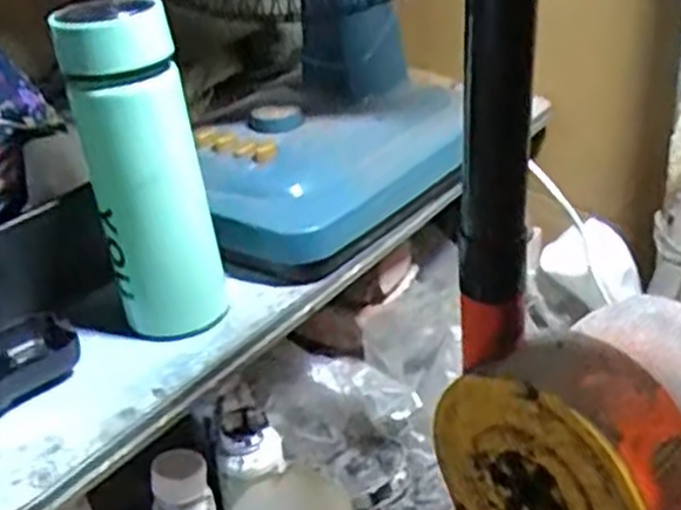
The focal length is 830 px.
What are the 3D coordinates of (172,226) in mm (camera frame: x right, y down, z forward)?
(-104, -17, 517)

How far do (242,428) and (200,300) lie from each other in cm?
12.2

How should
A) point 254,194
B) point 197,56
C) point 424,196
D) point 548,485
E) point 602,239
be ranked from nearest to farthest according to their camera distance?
point 548,485, point 254,194, point 424,196, point 602,239, point 197,56

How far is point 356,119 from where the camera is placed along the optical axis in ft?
2.189

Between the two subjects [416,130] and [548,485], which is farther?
[416,130]

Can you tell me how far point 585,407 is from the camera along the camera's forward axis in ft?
1.293

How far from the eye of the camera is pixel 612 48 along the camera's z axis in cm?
84.7

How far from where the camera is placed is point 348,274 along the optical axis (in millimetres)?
593

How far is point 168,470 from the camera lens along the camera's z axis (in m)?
0.592

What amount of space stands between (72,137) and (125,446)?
20.5 cm

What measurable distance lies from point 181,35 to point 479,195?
1.530 feet

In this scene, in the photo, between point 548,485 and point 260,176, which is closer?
point 548,485

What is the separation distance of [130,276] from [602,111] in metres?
0.589

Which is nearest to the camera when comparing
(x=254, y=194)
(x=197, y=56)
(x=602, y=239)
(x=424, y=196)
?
(x=254, y=194)

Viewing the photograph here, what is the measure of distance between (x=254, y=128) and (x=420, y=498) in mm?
318

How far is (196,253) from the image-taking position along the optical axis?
1.800 feet

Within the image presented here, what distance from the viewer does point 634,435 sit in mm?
388

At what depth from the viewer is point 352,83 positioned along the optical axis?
0.692 metres

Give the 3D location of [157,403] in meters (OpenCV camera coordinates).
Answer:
(-0.107, 0.087, 0.490)

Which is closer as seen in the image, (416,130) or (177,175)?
(177,175)

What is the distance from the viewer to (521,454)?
1.376 feet

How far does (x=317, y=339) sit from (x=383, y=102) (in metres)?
0.205

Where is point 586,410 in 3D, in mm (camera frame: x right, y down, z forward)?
(118, 75, 393)
